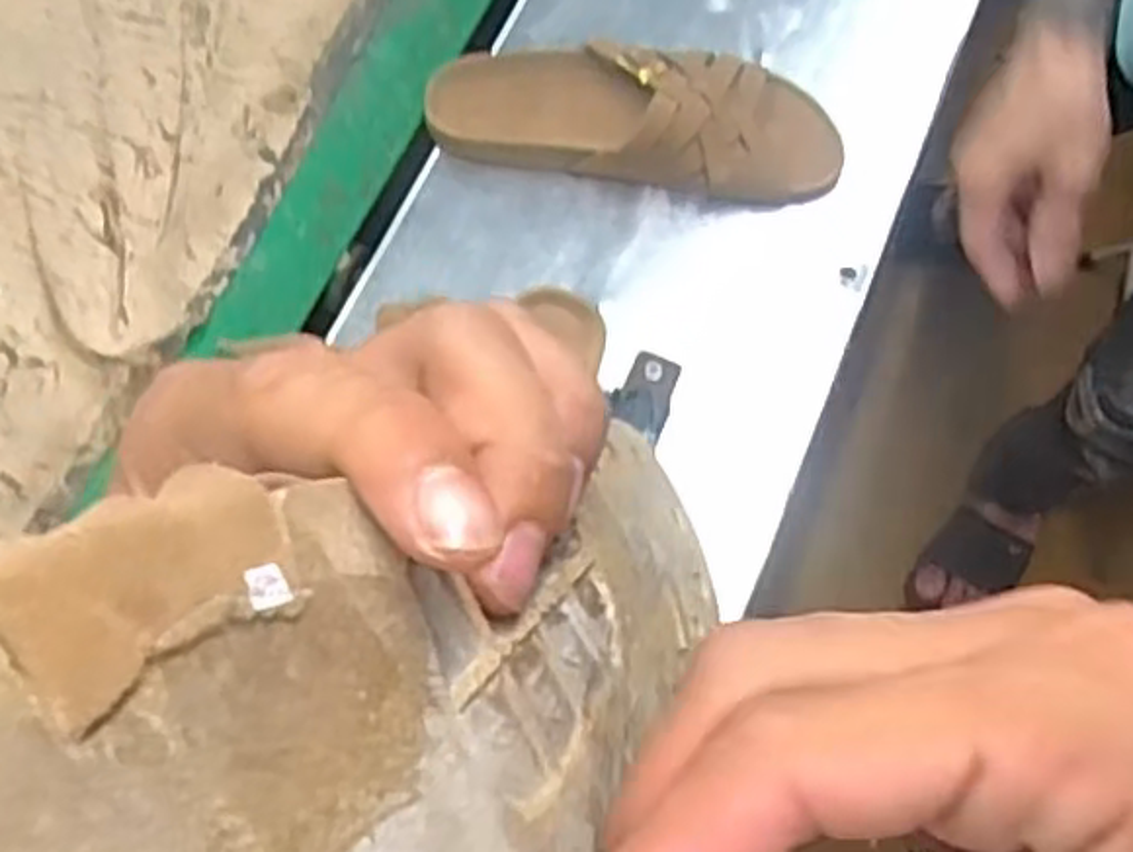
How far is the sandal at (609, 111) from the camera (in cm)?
77.1
